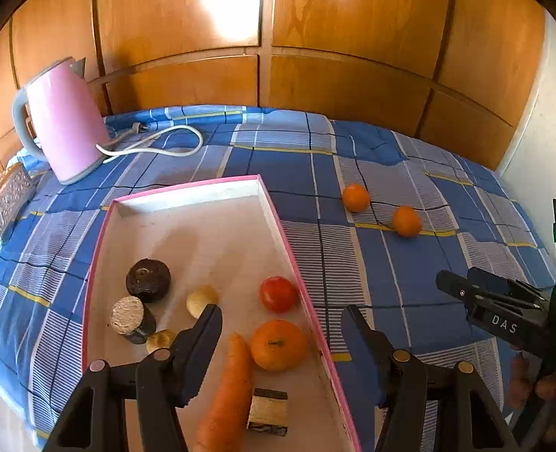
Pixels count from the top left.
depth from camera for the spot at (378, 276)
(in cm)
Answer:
Depth: 22 cm.
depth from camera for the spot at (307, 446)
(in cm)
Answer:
Depth: 11 cm.
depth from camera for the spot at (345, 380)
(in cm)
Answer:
Depth: 15 cm.
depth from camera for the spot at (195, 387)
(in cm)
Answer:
Depth: 7 cm.
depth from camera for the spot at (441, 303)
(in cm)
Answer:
Depth: 20 cm.
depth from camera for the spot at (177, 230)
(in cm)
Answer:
Depth: 24 cm.
